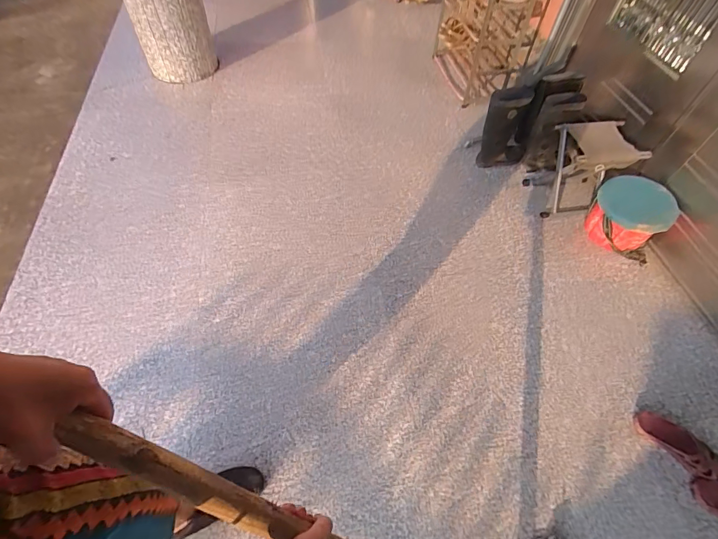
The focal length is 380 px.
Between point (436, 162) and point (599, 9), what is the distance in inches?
39.36

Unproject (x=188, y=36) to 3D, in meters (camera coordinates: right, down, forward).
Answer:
(-0.910, -1.242, 2.021)

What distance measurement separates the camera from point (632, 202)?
141.2cm

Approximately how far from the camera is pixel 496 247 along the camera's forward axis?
146.8 cm

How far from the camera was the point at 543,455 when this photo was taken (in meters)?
1.035

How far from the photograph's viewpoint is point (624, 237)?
1.411 m

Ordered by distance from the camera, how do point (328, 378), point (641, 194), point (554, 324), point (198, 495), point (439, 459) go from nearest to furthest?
point (198, 495) < point (439, 459) < point (328, 378) < point (554, 324) < point (641, 194)

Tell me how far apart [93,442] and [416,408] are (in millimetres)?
888

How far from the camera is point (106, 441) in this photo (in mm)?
334

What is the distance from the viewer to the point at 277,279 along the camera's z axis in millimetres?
1323

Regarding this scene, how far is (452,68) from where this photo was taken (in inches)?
94.49

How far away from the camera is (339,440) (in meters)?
1.021

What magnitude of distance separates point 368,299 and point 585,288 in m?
0.801

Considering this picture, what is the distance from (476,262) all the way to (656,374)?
0.655m

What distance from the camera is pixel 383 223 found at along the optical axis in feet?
4.916

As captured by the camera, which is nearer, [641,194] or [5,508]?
[5,508]

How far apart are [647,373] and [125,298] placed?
67.39 inches

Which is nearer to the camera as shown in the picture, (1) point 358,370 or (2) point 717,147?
(1) point 358,370

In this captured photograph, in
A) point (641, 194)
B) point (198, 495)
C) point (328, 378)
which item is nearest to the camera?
point (198, 495)

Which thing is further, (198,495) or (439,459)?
(439,459)

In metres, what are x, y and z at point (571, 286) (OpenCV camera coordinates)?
(0.776, 0.061, 1.384)

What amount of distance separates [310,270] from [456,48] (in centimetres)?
174.7

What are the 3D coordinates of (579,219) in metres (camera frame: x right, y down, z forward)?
(0.912, -0.208, 1.570)
